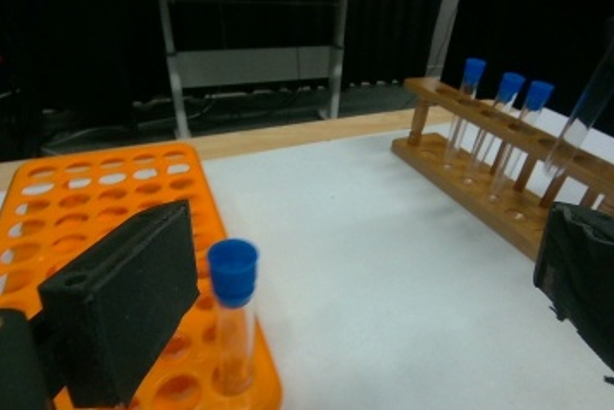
30 mm wide hole, the blue cap seen at (233, 255) pass or not
Reply YES or NO. -> YES
Which is at a greater distance from the camera, the wooden rack seen at (513, 214) or the blue-capped test tube seen at (540, 88)? -> wooden rack
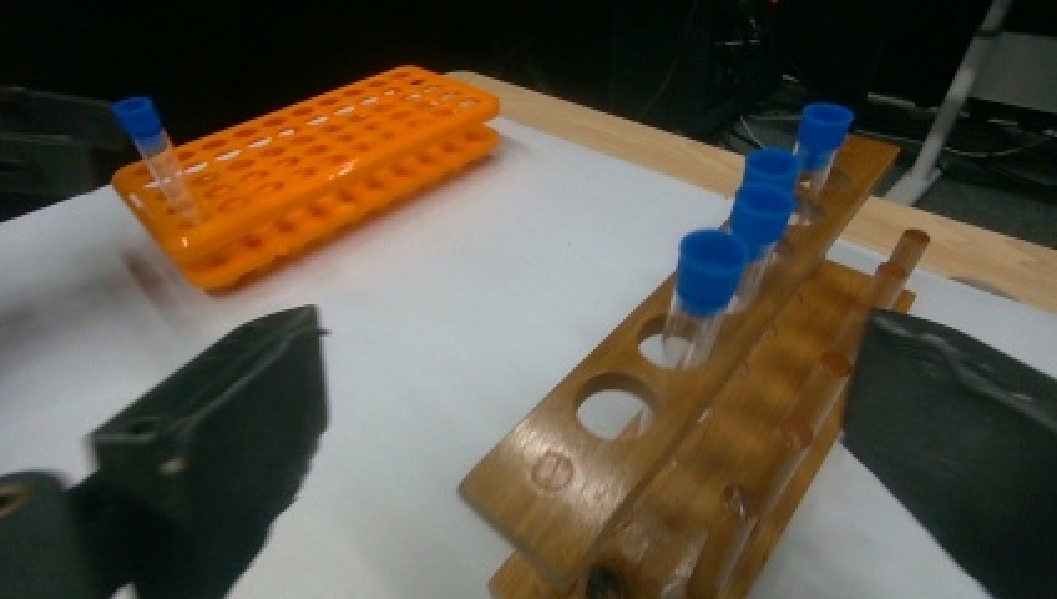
23 mm wide hole, the blue-capped test tube seen at (714, 255) pass or not
Reply YES or NO. -> YES
Which is at a greater distance from the camera, the orange rack or the blue-capped test tube seen at (714, 255)? -> orange rack
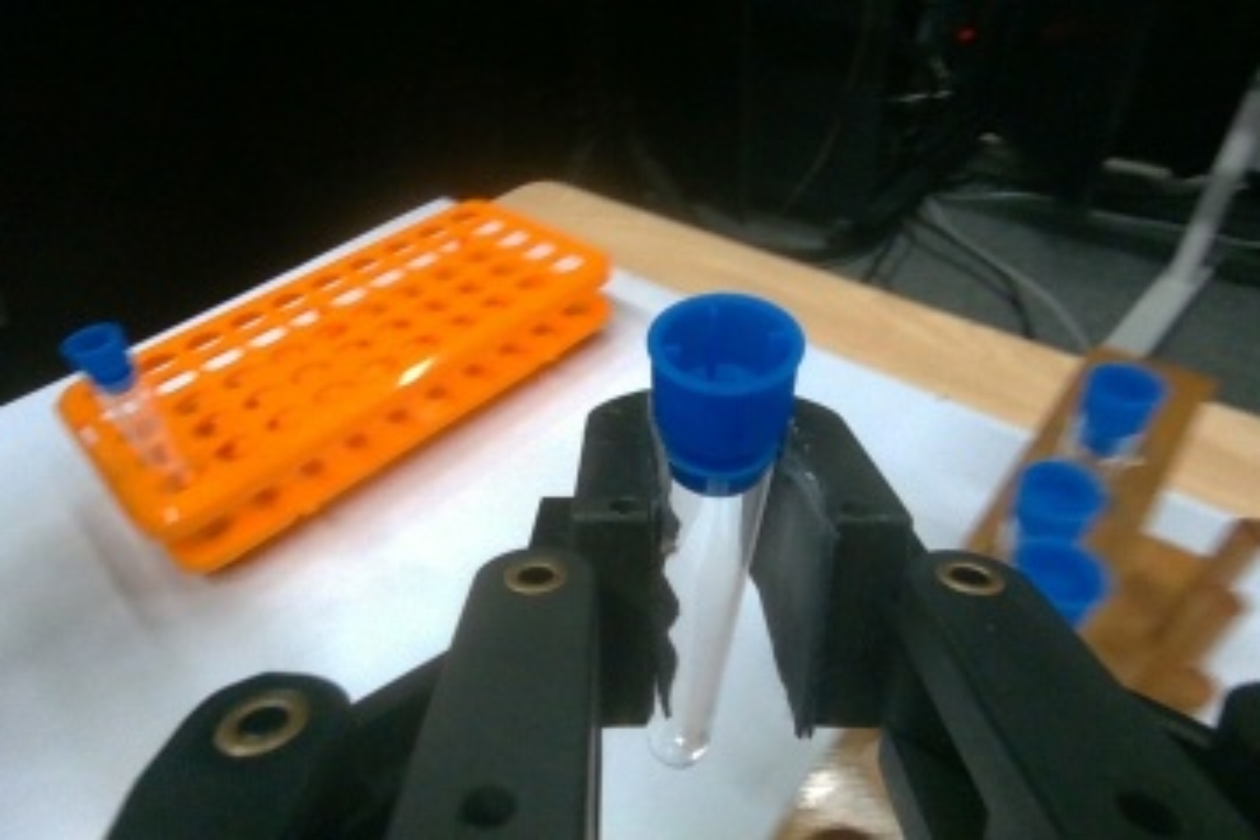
Which is at a greater distance from the camera, the blue cap seen at (722, 337) or the orange rack? -> orange rack
